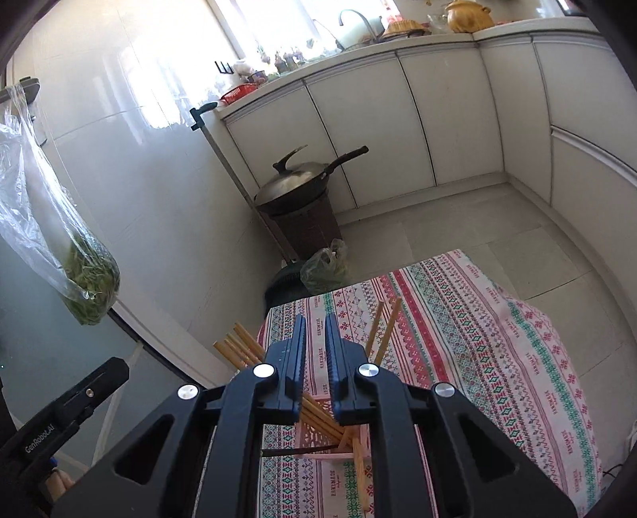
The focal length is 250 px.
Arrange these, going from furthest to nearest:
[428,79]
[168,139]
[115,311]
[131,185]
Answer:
[428,79], [168,139], [131,185], [115,311]

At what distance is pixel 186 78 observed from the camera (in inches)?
27.46

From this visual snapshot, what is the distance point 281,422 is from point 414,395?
4.4cm

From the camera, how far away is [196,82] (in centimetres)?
76.6

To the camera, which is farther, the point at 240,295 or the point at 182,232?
the point at 240,295

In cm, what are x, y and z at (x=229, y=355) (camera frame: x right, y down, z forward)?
(-8.2, 8.8, 21.5)

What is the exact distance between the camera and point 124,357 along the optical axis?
0.29 metres

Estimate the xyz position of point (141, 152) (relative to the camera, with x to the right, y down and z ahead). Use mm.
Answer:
(-475, -304, 497)

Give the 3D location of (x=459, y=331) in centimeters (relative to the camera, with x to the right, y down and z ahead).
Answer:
(22.1, 10.4, 31.7)

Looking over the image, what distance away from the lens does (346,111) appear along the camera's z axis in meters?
0.86

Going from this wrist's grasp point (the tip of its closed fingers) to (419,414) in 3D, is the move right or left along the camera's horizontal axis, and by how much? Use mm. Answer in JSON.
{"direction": "right", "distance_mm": 31}

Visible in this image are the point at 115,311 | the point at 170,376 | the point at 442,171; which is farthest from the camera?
the point at 442,171

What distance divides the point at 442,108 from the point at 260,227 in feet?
3.15

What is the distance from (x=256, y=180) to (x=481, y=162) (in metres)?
1.08

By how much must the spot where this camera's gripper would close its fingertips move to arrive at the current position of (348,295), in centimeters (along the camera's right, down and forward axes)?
(6.6, 2.7, 35.4)

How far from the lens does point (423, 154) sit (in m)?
0.93

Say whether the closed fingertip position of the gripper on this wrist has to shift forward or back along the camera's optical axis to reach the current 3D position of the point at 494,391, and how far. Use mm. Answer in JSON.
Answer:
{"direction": "forward", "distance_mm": 98}

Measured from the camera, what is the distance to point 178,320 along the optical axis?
0.54 metres

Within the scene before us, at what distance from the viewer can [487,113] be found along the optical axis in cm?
73.3

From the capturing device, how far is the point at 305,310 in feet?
1.65

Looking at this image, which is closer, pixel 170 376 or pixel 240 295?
pixel 170 376

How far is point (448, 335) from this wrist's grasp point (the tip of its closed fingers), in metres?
0.29

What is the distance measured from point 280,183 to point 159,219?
0.43 metres

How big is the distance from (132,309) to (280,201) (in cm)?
59.5

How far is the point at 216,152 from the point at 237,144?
379 mm

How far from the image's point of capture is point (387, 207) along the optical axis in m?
1.13

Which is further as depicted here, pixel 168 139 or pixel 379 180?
pixel 379 180
